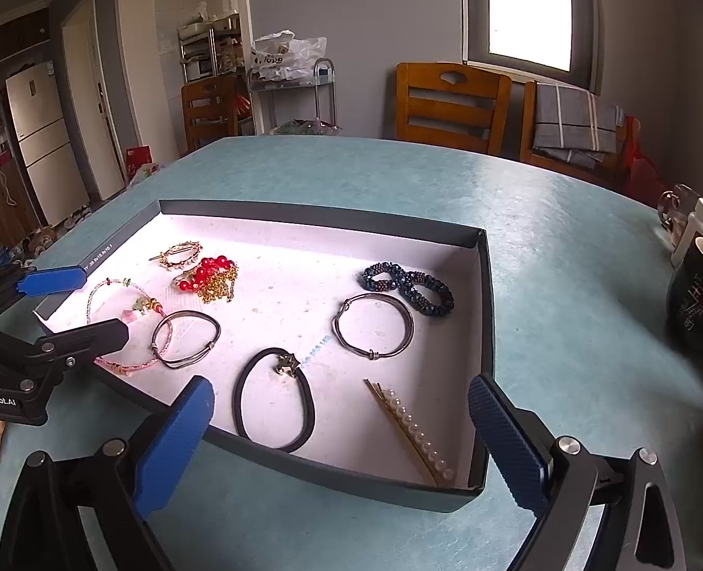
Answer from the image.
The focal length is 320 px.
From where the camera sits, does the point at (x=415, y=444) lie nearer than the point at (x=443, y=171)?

Yes

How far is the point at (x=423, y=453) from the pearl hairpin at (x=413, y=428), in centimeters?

1.3 cm

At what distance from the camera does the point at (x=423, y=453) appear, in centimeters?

12.8 cm

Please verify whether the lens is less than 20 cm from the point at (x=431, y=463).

Yes

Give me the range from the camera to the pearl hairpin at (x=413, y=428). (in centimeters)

13.7 cm

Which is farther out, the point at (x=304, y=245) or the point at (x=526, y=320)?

The point at (x=304, y=245)

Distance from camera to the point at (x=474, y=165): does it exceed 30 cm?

Yes

